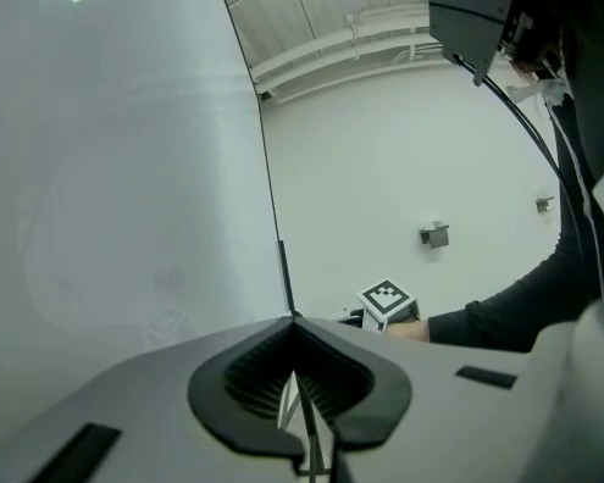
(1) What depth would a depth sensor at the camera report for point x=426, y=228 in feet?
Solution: 3.7 feet.
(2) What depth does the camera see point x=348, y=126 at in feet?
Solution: 4.5 feet.
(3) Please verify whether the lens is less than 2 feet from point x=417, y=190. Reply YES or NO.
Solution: NO.
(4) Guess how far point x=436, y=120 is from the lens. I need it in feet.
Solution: 3.8 feet.
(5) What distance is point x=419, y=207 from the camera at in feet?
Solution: 4.1 feet.
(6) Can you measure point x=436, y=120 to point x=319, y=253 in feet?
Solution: 4.9 feet.
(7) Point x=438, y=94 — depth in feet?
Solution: 3.7 feet.
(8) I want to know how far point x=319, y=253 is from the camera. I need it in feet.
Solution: 4.9 feet.
